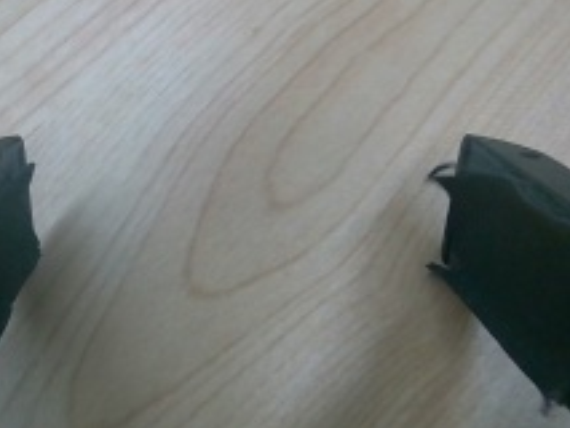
### How far is the surface at x=97, y=295 away from the surface at x=86, y=76? Reply in plain English.
The actual distance between the surface at x=97, y=295 and the surface at x=86, y=76 is close to 4.5 cm.

### Estimate depth: the surface at x=97, y=295. Reply in plain English.
The depth of the surface at x=97, y=295 is 10.2 cm.

### Determine the distance from the surface at x=271, y=319 to the surface at x=314, y=410. Reply in plain English.
Measured point to point, the surface at x=271, y=319 and the surface at x=314, y=410 are 1.6 cm apart.

### Estimate the distance from the camera to the surface at x=314, y=410. Reply in plain English.
In this image, the depth of the surface at x=314, y=410 is roughly 10.1 cm.

### If I'm looking through this camera, how far away is the surface at x=86, y=76? Reply in plain English.
The camera is separated from the surface at x=86, y=76 by 11.4 cm.

### Camera-to-surface at x=488, y=354 range? Reply in plain English.
The distance from the camera to the surface at x=488, y=354 is 10.7 cm.

### Where along the depth axis is the surface at x=172, y=228, counting from the camera? Reply in plain English.
Relative to the camera, the surface at x=172, y=228 sits at a depth of 10.7 cm.

